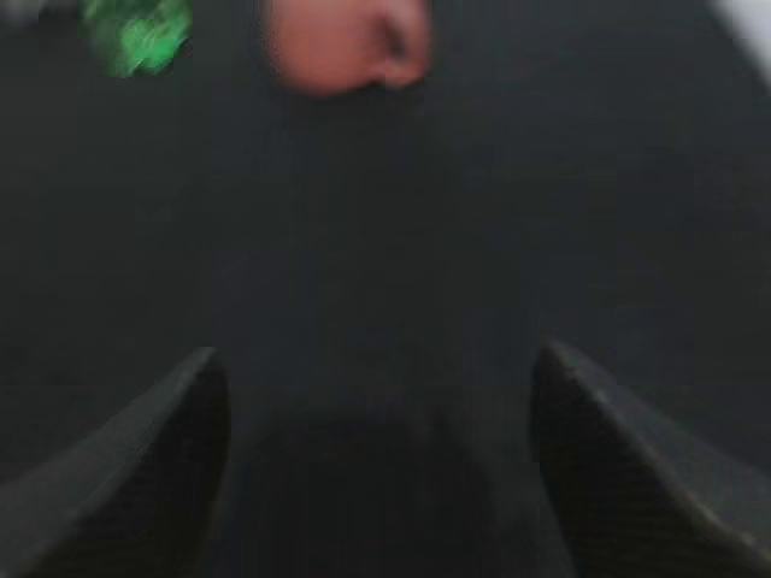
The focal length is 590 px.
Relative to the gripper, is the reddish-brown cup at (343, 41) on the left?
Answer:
Yes
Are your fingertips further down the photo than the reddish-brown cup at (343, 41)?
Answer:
Yes.
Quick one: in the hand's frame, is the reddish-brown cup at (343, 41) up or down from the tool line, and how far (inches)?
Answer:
It's 2.1 in up.
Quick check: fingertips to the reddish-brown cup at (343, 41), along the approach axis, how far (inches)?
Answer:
Around 8.7 in to go.
